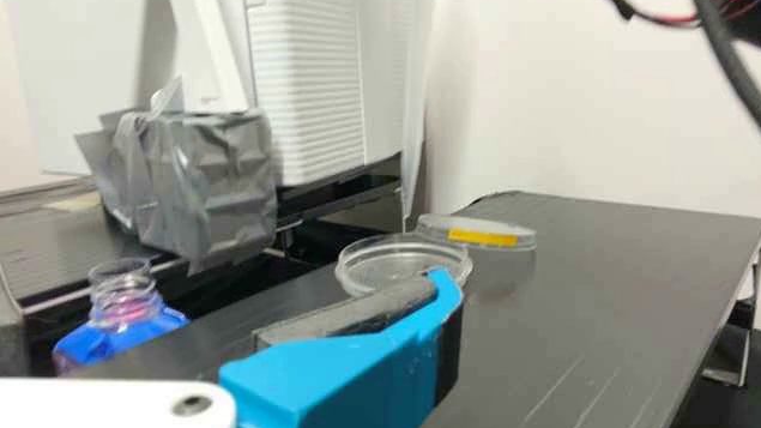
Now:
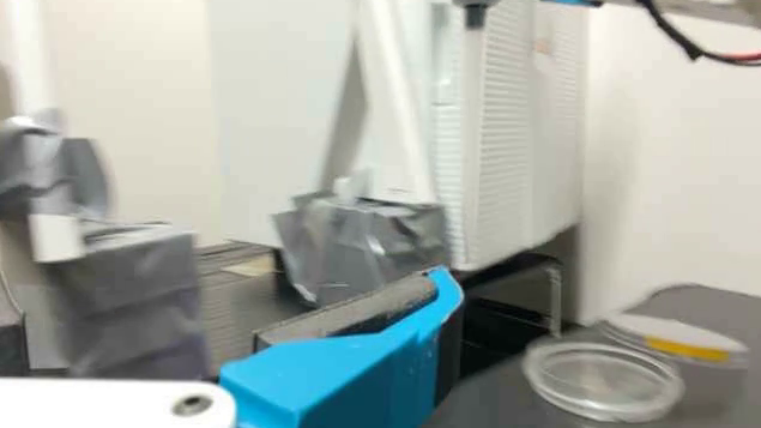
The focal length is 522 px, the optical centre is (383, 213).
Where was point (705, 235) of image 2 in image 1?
[531, 148]
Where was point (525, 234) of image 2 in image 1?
[362, 147]
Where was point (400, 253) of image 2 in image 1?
[211, 165]
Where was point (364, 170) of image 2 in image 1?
[175, 80]
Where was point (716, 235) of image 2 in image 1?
[539, 147]
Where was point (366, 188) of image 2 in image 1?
[177, 100]
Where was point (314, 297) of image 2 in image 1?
[130, 222]
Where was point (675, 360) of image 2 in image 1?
[473, 248]
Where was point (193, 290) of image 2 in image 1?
out of view
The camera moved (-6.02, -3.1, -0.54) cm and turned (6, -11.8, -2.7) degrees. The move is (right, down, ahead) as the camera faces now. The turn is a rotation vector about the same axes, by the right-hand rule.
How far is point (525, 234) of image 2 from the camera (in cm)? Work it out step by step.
Same point in image 1: (362, 147)
Lens distortion: small
With the camera's turn undone = (362, 147) rotated by (-6, 11.8, 2.7) degrees = (472, 203)
Parallax in x = 472 - 525 = -53 px
Pixels from centre = 472 - 383 = 89 px
Depth = (focal length · move right - pixels from centre · move ahead) / parallax = (522 · (-6.02) - 89 · (-0.54)) / (-53) = (-3142.44 - (-48.06)) / (-53) = -3094.38 / (-53) = 58.4 cm
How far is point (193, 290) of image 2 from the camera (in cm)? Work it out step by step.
Same point in image 1: out of view, so can't triangulate
Estimated depth ≈ 37.1 cm
